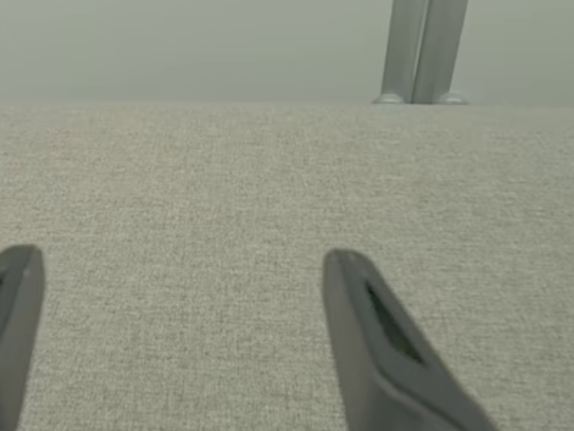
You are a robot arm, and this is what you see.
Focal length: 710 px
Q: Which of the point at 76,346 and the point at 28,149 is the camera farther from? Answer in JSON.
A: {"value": "point at 28,149"}
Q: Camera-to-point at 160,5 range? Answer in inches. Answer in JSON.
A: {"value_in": 28.5}
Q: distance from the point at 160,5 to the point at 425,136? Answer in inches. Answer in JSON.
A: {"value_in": 16.1}
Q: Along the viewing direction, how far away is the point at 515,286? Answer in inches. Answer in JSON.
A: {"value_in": 11.6}
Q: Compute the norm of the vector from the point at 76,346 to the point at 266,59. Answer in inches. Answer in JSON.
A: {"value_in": 22.2}
